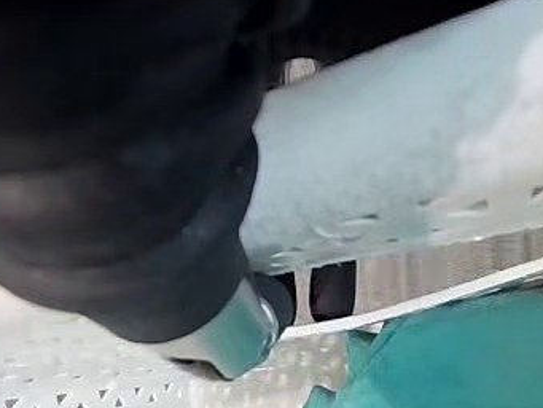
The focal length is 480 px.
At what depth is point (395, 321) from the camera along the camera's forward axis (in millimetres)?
167

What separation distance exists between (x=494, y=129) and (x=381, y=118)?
0.014 m

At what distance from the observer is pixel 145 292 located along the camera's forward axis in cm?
6.5

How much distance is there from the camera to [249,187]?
0.226ft

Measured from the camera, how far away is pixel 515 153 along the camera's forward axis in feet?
0.196

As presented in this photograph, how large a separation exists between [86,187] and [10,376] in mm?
163

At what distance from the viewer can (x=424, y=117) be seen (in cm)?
6.1

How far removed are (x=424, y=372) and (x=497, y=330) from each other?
2.8 centimetres

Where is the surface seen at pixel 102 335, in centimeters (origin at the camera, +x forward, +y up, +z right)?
(12.5, -3.3, -4.2)

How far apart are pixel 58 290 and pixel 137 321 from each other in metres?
0.012

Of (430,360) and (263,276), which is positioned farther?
(430,360)

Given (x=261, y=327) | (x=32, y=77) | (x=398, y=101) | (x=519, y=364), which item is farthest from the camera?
(x=519, y=364)

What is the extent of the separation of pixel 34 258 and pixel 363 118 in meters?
0.043

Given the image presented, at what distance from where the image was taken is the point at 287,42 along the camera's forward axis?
6.9cm

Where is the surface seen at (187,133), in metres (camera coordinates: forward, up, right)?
(0.052, 0.007, -0.009)

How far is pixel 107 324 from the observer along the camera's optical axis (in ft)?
0.234

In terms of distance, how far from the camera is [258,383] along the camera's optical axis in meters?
0.253

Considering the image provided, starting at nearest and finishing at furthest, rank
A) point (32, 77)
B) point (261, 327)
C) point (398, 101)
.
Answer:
point (32, 77), point (398, 101), point (261, 327)

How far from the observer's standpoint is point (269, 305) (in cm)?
9.7

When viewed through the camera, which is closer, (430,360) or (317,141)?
(317,141)

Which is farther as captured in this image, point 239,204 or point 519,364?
point 519,364

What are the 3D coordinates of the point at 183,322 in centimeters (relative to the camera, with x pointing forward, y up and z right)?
(7.5, -1.8, -1.3)

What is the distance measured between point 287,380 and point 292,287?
14.7 centimetres
